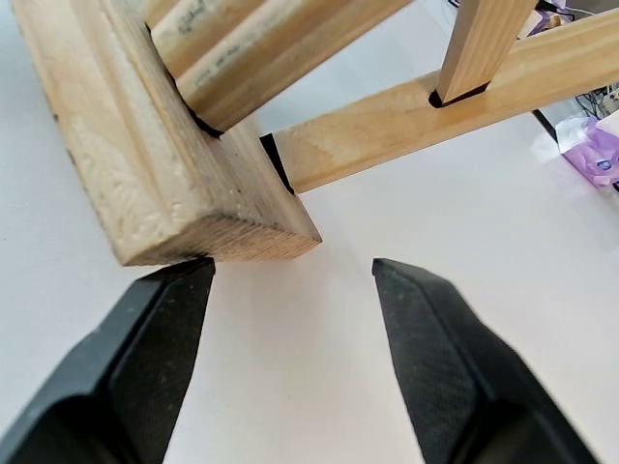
[request] Length of the straight line joining the crossbar located at (479,43) and the spot at (180,75), in cm? Roughly is fine. Leave out the unit.
[reply] 10
[request] Give me the range from the camera to the spot at (122,243). Give it in cm. Roughly is fine. Leave out the unit.
[reply] 7
[request] What distance is the crossbar located at (479,43) from the camera at, in cm? Roughly is fine. Leave out the unit.
[reply] 10
[request] Tell me the distance between the camera and the spot at (206,226). Give it in cm. Roughly is fine. Leave out the unit.
[reply] 7
[request] Distance of the spot at (172,279) from the lens, in cm? Roughly is fine. Leave out the unit.
[reply] 7
